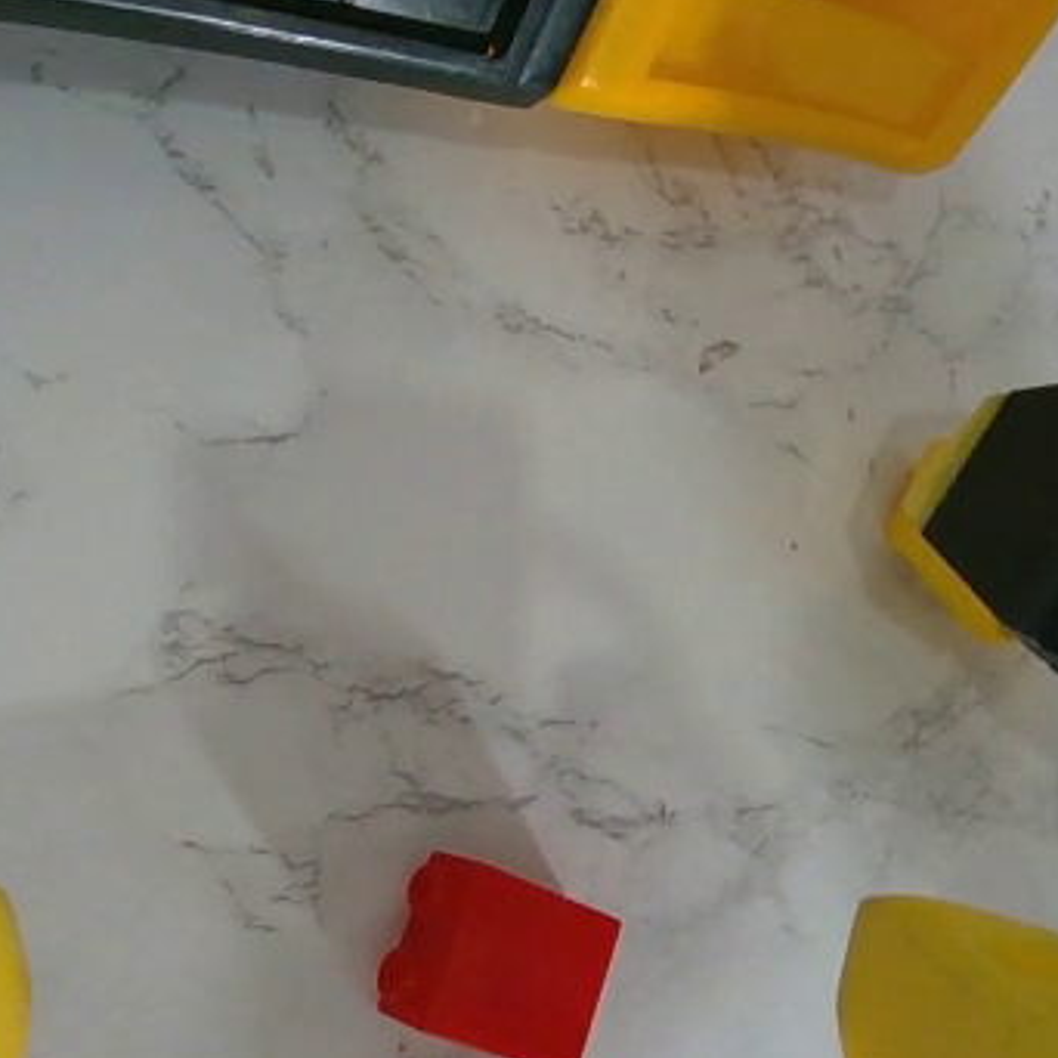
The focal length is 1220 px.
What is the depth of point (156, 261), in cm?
20.8
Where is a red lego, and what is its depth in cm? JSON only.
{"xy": [499, 960], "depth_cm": 22.1}
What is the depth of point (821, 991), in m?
0.290
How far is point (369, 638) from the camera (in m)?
0.228
